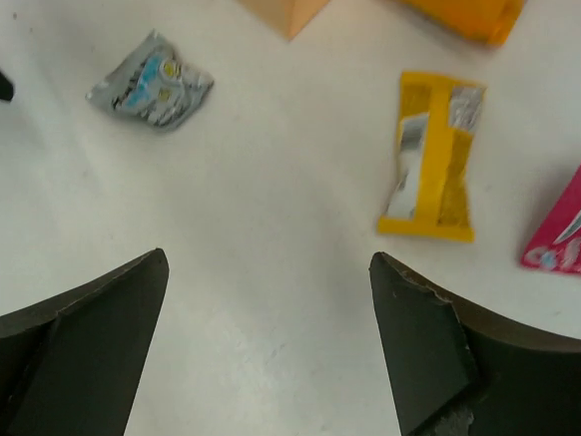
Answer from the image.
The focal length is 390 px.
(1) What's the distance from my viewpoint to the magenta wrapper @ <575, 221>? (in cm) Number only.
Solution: 26.1
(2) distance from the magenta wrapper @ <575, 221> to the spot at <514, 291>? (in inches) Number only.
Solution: 2.5
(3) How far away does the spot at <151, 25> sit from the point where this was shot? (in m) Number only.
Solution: 0.372
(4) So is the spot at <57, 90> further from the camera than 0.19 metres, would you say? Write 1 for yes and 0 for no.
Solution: 1
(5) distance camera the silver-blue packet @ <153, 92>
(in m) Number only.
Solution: 0.340
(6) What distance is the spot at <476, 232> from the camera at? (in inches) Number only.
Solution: 11.6
